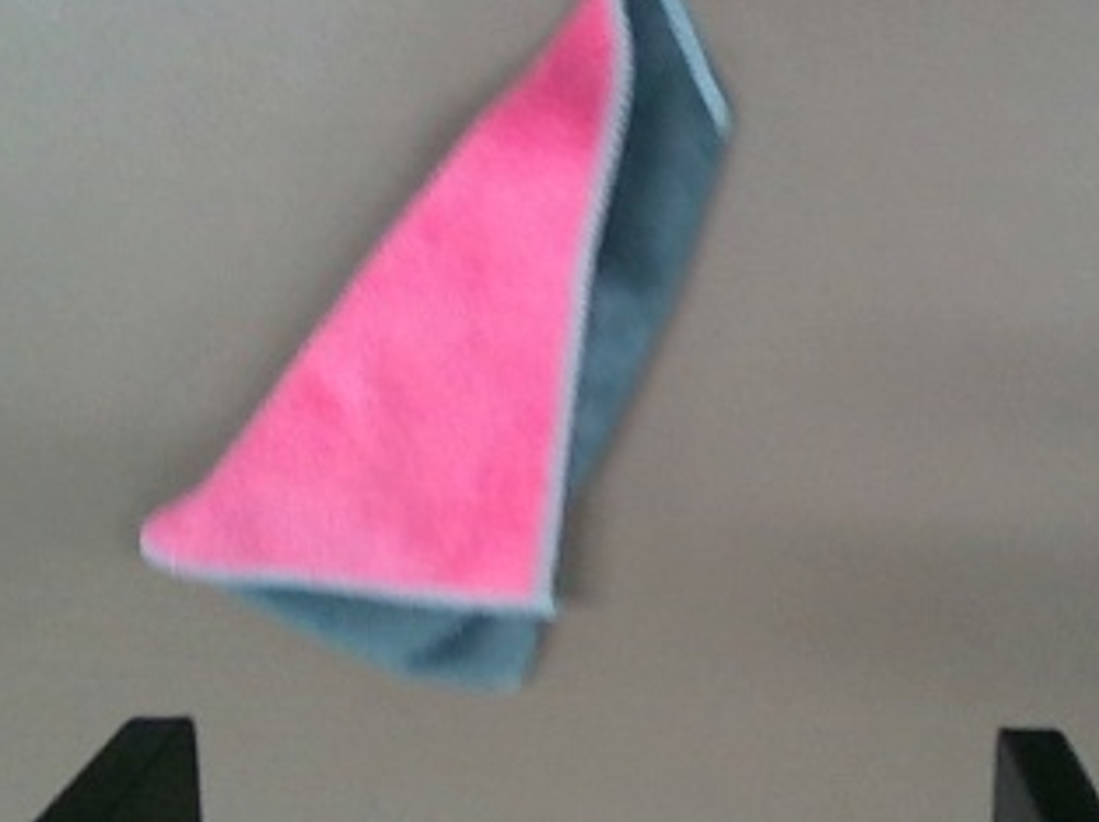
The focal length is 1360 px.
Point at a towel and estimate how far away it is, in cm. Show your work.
Location: (404, 470)
Edge pixels: (311, 632), (731, 112)
Size in the image = √((731 − 311)² + (632 − 112)²) = 668 px
Real size ≈ 22.4 cm
Depth = focal length × real size / size in the image = 1360 × 22.4 / 668 = 45.6 cm
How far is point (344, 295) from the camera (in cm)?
43.0
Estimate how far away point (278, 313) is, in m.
0.449
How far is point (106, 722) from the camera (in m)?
0.464
